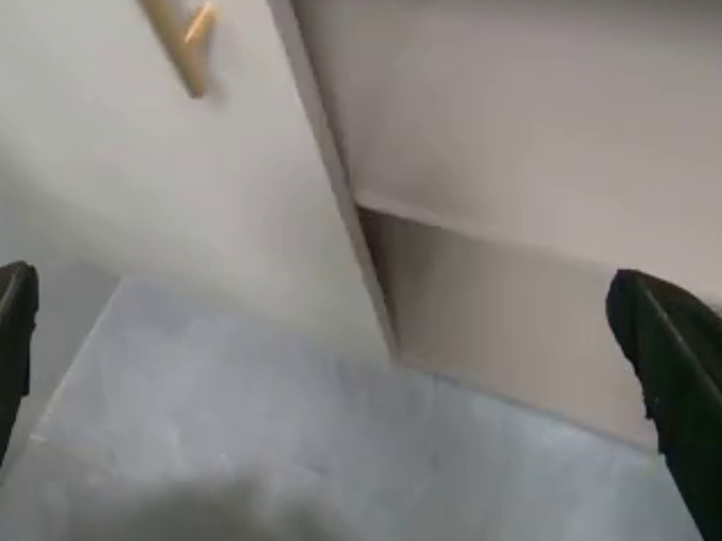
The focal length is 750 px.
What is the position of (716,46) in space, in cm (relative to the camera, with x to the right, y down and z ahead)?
(22.9, -14.5, 52.5)

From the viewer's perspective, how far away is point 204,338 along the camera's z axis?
0.913m

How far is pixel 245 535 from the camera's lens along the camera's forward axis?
0.808 meters

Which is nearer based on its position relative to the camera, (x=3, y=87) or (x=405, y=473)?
(x=3, y=87)

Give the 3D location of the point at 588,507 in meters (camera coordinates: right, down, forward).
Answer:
(0.223, 0.237, 0.766)

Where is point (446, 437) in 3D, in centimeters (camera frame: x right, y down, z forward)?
(9.0, 18.0, 81.9)

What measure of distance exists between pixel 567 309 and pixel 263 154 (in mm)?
411

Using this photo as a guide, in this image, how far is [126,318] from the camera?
941 millimetres

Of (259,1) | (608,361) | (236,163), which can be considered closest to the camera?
(259,1)

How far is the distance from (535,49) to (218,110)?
0.864 ft

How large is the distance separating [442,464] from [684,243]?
41.9cm

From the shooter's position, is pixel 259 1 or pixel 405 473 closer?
pixel 259 1

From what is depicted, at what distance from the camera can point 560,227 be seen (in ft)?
1.596

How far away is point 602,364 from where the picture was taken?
2.314 ft

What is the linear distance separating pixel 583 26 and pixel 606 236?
16.6 cm

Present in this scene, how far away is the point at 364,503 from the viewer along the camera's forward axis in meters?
0.802

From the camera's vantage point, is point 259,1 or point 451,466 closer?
point 259,1

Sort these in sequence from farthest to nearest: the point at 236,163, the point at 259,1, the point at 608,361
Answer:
the point at 608,361 → the point at 236,163 → the point at 259,1

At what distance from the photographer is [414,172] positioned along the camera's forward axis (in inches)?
20.68

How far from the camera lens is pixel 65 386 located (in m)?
0.917

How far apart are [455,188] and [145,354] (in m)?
0.547

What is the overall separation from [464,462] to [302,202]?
1.466ft

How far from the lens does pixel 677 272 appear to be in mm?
459
